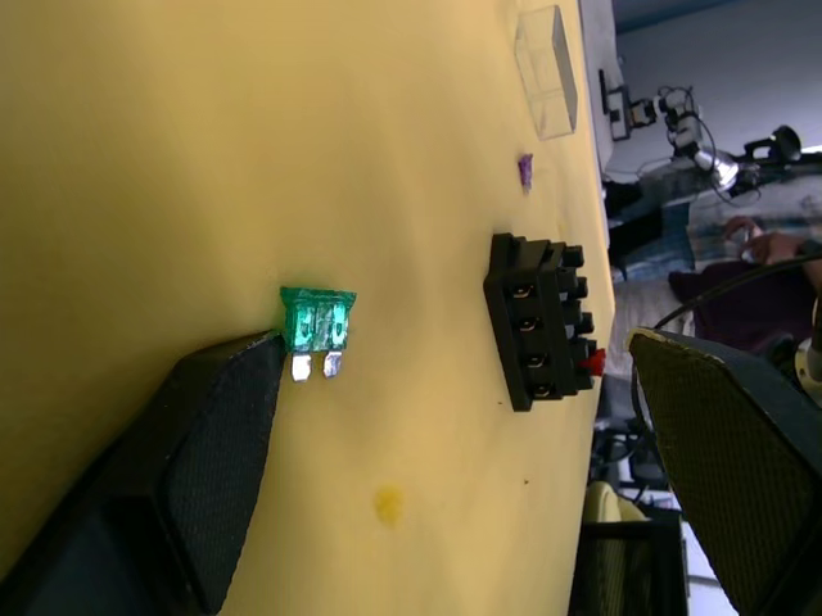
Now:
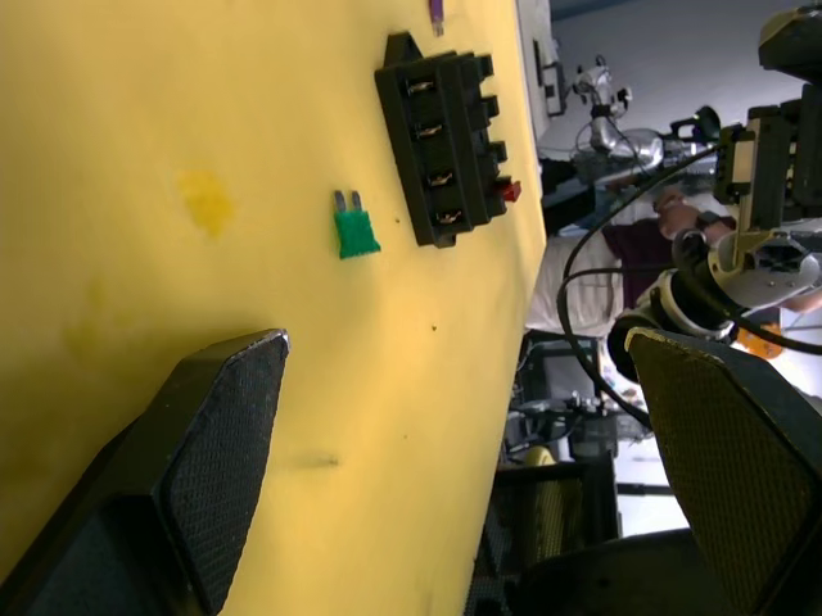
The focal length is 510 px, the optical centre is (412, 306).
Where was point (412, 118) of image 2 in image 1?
[514, 314]
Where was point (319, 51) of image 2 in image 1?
[444, 300]
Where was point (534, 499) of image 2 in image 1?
[599, 558]
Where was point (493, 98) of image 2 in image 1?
[583, 280]
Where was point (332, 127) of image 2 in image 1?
[454, 362]
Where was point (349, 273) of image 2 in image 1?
[468, 487]
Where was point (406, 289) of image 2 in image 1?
[505, 463]
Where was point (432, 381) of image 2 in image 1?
[525, 536]
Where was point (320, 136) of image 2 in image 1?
[447, 379]
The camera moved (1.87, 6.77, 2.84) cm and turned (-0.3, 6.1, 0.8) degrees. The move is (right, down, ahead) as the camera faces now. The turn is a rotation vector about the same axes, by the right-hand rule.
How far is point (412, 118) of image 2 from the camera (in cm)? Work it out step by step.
Same point in image 1: (514, 314)
Lens distortion: small
Without the rotation = (514, 314) rotated by (0.3, -6.1, -0.8) degrees = (459, 310)
Shift in y = 310 - 118 = 192 px
Pixels from centre = 310 - 306 = 4 px
Depth = (focal length * move down - pixels from centre * move ahead) / shift = (510 * 6.77 - 4 * 2.84) / 192 = (3452.7 - 11.36) / 192 = 3441.34 / 192 = 17.9 cm
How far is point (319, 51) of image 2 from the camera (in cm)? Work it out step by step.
Same point in image 1: (444, 300)
Lens distortion: small
Without the rotation = (444, 300) rotated by (0.3, -6.1, -0.8) degrees = (390, 297)
Shift in y = 297 - 51 = 246 px
Pixels from centre = 297 - 306 = -9 px
Depth = (focal length * move down - pixels from centre * move ahead) / shift = (510 * 6.77 - (-9) * 2.84) / 246 = (3452.7 - (-25.56)) / 246 = 3478.26 / 246 = 14.1 cm
